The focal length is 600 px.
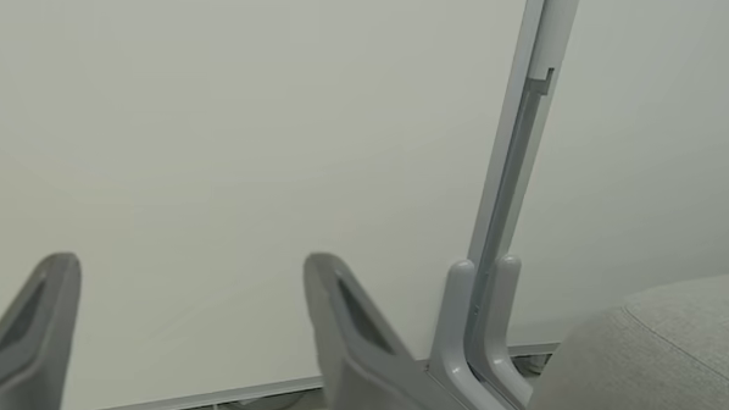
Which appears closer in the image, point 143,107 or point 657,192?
point 143,107

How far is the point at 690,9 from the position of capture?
905 millimetres

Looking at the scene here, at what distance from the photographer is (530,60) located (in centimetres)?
82.1

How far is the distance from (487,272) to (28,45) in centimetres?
68.6

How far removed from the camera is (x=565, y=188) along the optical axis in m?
0.929

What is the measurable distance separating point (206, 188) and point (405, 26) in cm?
28.7

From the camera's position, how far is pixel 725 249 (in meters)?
1.165

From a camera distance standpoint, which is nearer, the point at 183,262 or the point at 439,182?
the point at 183,262

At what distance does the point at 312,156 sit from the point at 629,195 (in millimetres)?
527

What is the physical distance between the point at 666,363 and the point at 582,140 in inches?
16.33

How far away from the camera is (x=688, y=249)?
1.115 metres

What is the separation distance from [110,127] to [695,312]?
1.861 ft

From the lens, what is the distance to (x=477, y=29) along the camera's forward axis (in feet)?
2.483

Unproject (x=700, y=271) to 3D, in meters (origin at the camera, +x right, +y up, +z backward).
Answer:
(0.553, -0.114, -1.158)

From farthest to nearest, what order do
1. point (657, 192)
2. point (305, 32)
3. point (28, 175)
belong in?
1. point (657, 192)
2. point (305, 32)
3. point (28, 175)

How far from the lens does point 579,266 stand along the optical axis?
1010mm

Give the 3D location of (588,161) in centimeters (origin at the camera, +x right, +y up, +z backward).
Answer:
(30.1, 5.9, -92.9)

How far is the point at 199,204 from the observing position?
661mm

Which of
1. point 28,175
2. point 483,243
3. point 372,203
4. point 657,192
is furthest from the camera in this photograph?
point 657,192

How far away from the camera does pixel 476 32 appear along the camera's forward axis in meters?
0.758

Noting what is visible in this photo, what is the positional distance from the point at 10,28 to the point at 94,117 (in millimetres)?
115

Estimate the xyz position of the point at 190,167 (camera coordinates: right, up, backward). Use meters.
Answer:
(-0.188, 0.043, -0.641)

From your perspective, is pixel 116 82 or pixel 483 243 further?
pixel 483 243
